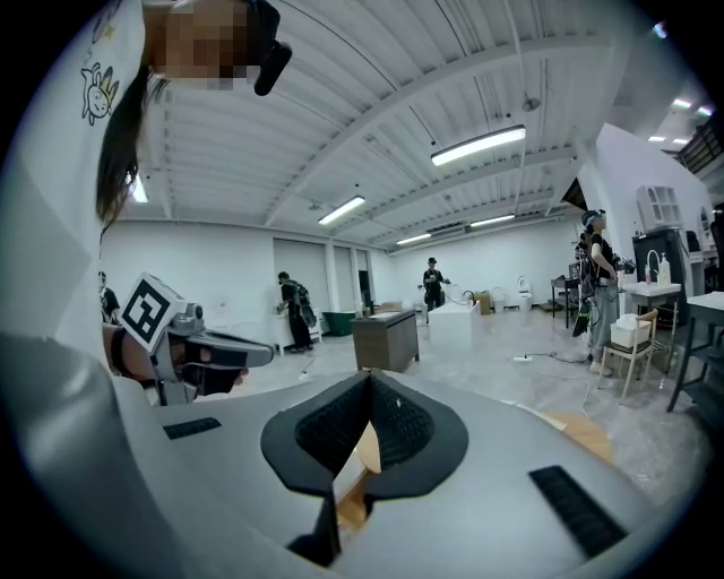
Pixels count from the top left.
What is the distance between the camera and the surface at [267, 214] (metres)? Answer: 3.201 m
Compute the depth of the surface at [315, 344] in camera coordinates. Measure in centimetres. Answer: 373.4 cm
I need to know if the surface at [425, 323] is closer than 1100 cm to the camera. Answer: yes
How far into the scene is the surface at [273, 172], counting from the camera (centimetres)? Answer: 207.5 cm
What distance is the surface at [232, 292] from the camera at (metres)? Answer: 2.826 m
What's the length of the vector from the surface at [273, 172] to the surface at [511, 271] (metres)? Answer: 6.054 m
